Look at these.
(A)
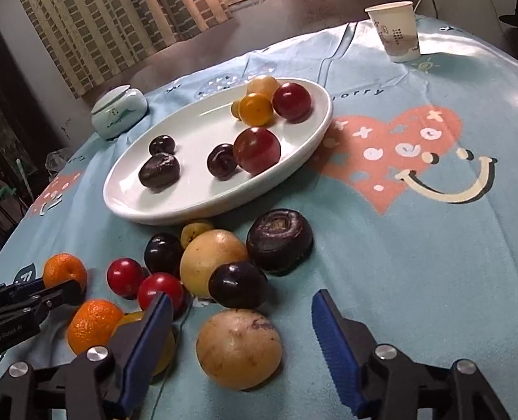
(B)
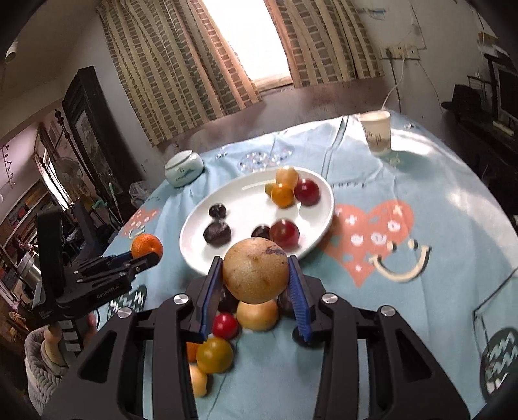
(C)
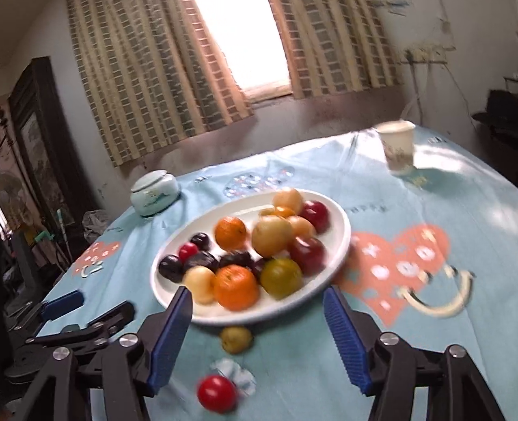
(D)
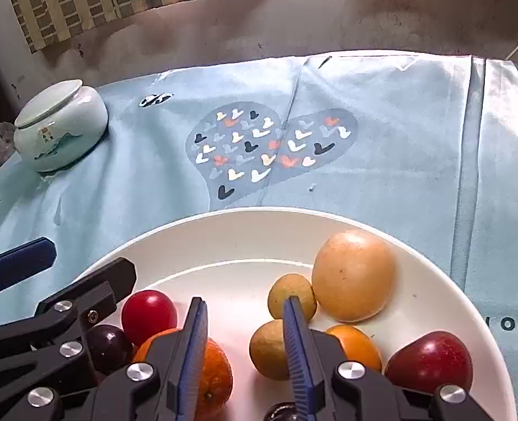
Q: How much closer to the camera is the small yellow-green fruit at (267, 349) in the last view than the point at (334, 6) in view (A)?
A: 28.1 inches
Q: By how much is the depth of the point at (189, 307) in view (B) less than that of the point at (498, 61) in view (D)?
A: 10.0 inches
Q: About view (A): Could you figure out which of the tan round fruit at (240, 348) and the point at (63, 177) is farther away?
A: the point at (63, 177)
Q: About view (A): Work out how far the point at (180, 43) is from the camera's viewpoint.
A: 41.4 inches
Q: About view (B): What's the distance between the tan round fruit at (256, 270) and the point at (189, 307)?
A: 1.6 inches
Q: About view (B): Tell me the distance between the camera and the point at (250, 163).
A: 21.4 inches
